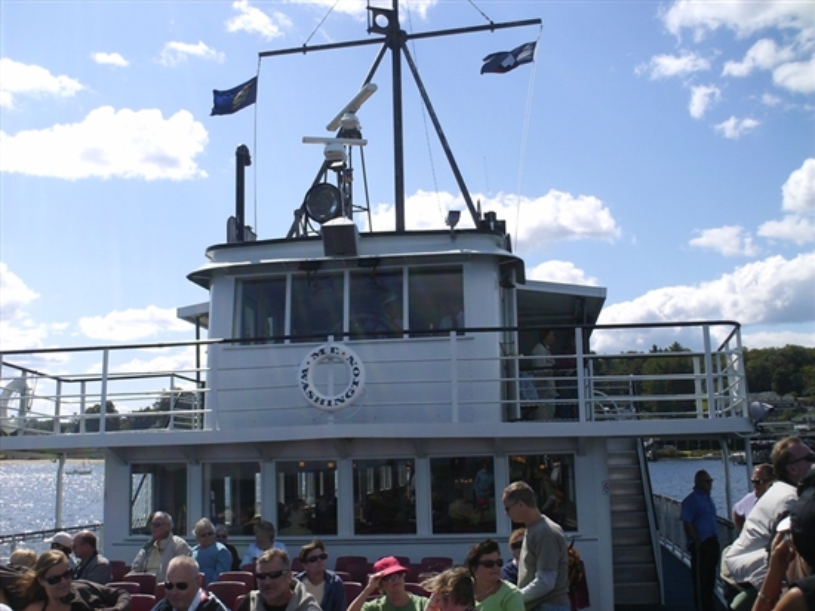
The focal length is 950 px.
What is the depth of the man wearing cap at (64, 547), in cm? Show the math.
Edge pixels: (48, 540), (76, 568)
Physical size ≈ 34.4 cm
Size in the image = √((76 − 48)² + (568 − 540)²) = 40 px
Depth = focal length × physical size ÷ size in the image = 950 × 34.4 ÷ 40 = 817.0 cm
